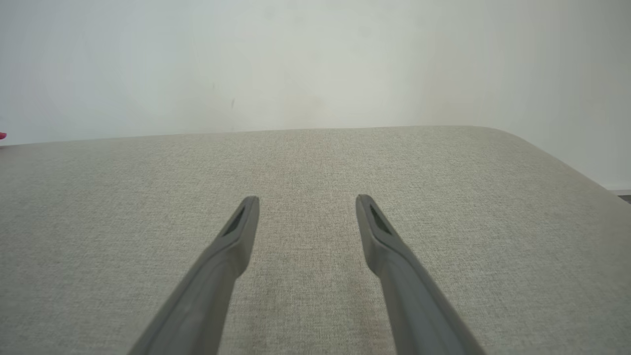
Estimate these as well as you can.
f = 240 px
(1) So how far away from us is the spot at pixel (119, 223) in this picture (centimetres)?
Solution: 19.0 cm.
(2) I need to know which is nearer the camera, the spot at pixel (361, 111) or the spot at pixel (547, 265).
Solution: The spot at pixel (547, 265).
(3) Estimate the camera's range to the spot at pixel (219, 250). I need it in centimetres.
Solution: 8.1 cm.
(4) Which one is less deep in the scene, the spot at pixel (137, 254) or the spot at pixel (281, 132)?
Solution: The spot at pixel (137, 254).
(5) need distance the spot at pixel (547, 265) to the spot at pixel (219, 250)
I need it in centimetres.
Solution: 20.7 cm.
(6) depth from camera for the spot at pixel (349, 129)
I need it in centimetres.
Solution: 37.1 cm.
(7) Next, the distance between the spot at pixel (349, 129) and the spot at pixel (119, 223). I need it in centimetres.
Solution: 30.3 cm.
